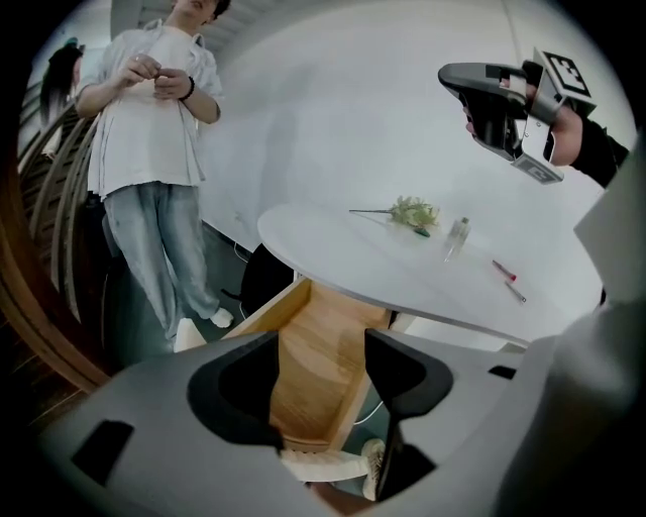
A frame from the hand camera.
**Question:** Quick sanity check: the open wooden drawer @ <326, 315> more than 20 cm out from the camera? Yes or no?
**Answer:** Yes

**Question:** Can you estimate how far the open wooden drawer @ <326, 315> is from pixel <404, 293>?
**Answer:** roughly 26.0 cm

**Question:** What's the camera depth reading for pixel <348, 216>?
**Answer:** That's 46.1 cm.

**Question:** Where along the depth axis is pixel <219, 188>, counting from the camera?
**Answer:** The depth is 140.5 cm.

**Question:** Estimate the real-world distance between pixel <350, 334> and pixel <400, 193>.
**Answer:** Straight line: 58.6 cm.

